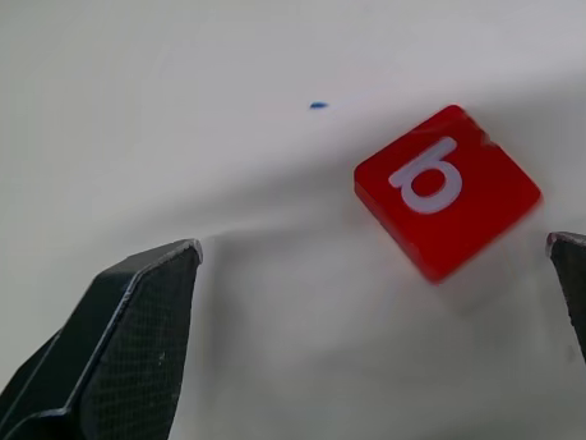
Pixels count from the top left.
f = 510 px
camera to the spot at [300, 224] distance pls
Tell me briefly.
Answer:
The camera is 118 mm from the spot at [300, 224].
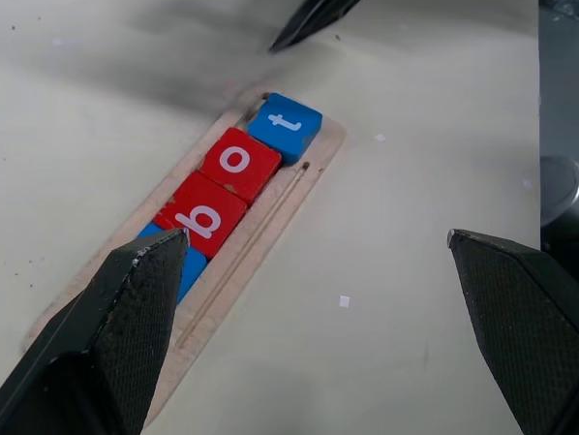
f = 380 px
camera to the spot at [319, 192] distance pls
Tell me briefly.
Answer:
The camera is 192 mm from the spot at [319, 192].
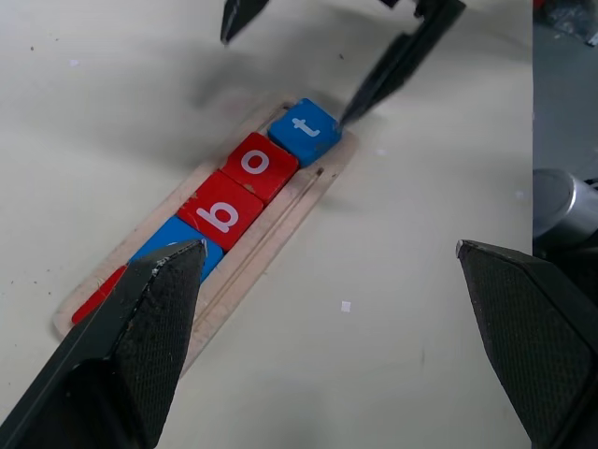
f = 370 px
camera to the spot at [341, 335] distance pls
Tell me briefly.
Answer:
The camera is 170 mm from the spot at [341, 335].
